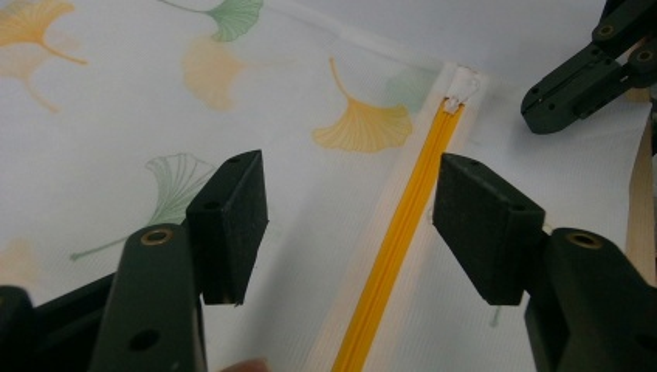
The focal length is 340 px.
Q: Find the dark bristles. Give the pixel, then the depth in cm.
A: I don't see any dark bristles in this image.
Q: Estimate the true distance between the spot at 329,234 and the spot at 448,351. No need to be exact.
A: 6 cm
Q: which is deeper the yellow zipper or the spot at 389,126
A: the spot at 389,126
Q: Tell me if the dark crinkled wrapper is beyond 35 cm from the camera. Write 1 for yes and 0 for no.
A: There isn't a dark crinkled wrapper in this view.
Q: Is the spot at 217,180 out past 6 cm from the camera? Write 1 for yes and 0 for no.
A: 1
